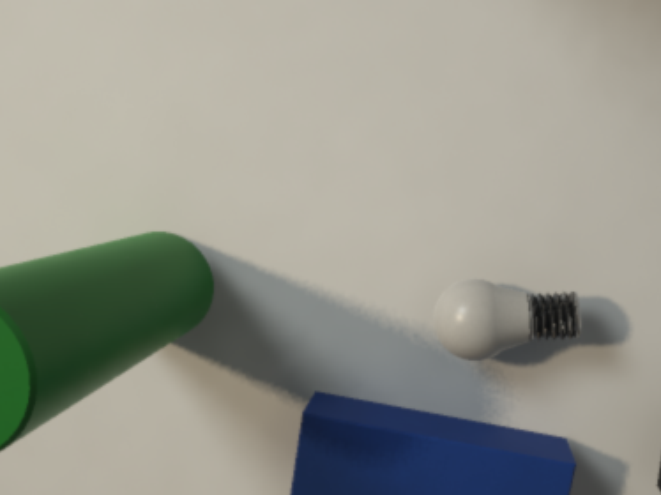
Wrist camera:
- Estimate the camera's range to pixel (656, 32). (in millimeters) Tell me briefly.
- The distance between the lens and pixel (656, 32) is 166 millimeters.
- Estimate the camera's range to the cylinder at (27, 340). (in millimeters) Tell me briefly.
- The distance between the lens and the cylinder at (27, 340) is 114 millimeters.
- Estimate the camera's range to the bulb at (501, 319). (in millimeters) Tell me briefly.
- The distance between the lens and the bulb at (501, 319) is 164 millimeters.
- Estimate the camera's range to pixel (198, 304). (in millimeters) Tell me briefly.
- The distance between the lens and pixel (198, 304) is 183 millimeters.
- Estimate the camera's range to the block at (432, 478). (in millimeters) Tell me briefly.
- The distance between the lens and the block at (432, 478) is 172 millimeters.
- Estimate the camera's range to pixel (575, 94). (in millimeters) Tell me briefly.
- The distance between the lens and pixel (575, 94) is 171 millimeters.
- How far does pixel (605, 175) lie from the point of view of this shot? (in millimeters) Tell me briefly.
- In this image, the depth of pixel (605, 175) is roughly 172 millimeters.
